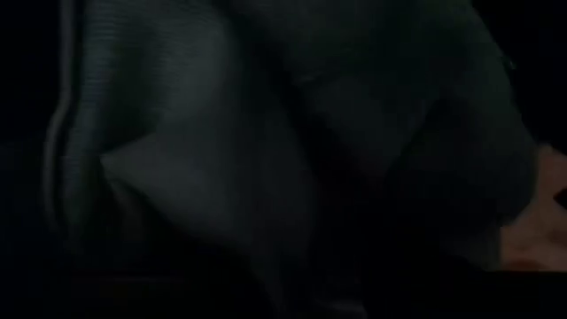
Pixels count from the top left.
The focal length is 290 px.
Question: Which way is the grey garment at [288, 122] from the fingertips, left or right, and how far, in cm?
Answer: left by 0.9 centimeters

Question: How far in front of the end effector tip, along its axis, is the grey garment, in cm?
Answer: approximately 0.9 centimeters

Question: In the eye-in-hand camera, how far vertically is the grey garment from the gripper's approach line, in cm?
Answer: up by 3.1 centimeters

